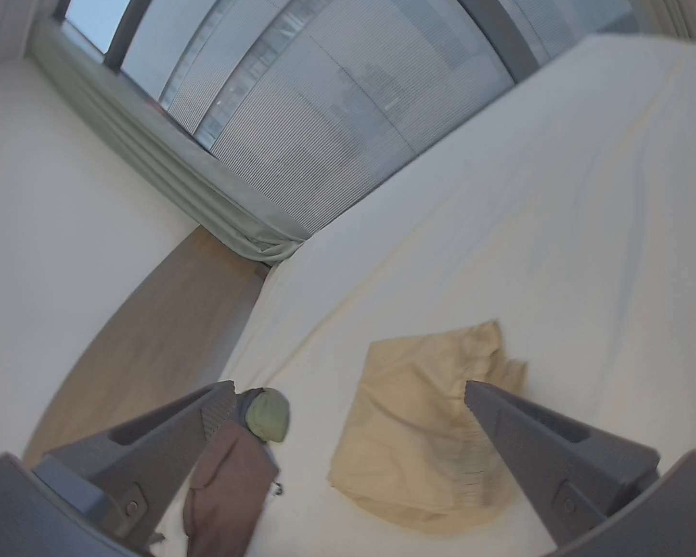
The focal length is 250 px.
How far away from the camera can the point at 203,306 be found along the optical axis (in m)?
1.027

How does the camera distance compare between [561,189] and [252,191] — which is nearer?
[561,189]

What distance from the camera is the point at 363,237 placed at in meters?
0.789

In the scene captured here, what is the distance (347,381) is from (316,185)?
1027 millimetres

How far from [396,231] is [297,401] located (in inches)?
18.77

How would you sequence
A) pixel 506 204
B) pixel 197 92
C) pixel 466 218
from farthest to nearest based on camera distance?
pixel 197 92 > pixel 466 218 > pixel 506 204

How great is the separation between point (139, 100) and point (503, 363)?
1626 millimetres

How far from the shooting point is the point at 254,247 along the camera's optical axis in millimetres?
1230

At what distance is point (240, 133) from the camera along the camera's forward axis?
1053mm

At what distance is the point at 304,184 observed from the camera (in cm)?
121.2

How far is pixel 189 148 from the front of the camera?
0.967 metres

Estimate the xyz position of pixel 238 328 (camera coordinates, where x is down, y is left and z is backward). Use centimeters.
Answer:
(23.7, 50.9, -109.9)

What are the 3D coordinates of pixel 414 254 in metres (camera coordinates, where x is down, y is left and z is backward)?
(-0.051, -0.144, -0.530)

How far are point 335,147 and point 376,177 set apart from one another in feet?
0.813

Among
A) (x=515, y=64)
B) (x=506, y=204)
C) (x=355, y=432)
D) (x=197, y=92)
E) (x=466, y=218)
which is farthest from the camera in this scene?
(x=197, y=92)

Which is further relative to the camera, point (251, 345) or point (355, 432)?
point (251, 345)

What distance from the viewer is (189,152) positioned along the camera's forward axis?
38.09 inches

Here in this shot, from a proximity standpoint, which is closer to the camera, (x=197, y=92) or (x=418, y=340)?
(x=418, y=340)

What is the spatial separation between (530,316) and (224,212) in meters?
1.253

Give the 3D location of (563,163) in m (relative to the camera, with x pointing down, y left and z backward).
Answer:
(-0.205, -0.401, -0.342)

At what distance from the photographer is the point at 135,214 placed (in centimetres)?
99.1

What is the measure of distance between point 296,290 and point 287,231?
0.473 m

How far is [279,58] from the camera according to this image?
0.826 m
